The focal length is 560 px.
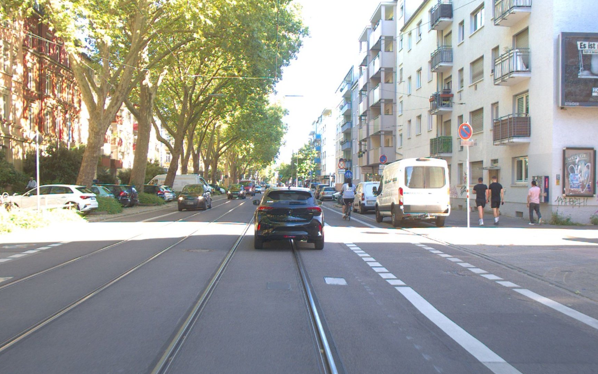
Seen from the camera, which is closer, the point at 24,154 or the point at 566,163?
the point at 566,163

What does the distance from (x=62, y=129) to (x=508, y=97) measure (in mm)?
36675

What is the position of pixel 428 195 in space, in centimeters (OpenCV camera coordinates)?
(491, 33, 2108)

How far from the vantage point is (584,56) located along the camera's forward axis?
22006 millimetres

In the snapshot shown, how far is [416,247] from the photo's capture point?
14.2 m

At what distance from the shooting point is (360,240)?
1589 centimetres

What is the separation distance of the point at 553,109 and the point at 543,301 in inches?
650

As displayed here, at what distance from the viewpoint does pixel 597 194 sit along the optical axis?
22386 millimetres

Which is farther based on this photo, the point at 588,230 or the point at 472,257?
the point at 588,230

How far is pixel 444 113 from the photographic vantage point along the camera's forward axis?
1425 inches

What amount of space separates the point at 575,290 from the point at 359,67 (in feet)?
188

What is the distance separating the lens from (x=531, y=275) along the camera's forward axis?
401 inches

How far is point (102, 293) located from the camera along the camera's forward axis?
7.73m

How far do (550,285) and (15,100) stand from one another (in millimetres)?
45856

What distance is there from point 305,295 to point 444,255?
5756 millimetres

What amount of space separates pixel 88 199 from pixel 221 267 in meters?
17.1

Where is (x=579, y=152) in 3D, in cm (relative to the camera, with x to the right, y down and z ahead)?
(1126, -131, 2232)

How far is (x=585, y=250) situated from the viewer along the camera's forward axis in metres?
13.8

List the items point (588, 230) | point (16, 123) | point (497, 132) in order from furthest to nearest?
point (16, 123), point (497, 132), point (588, 230)

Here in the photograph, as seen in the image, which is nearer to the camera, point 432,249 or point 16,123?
point 432,249

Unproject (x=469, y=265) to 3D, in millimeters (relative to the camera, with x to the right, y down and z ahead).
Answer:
(3427, 1504, 11230)

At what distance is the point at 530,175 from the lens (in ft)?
79.7

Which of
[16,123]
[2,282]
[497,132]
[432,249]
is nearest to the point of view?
[2,282]
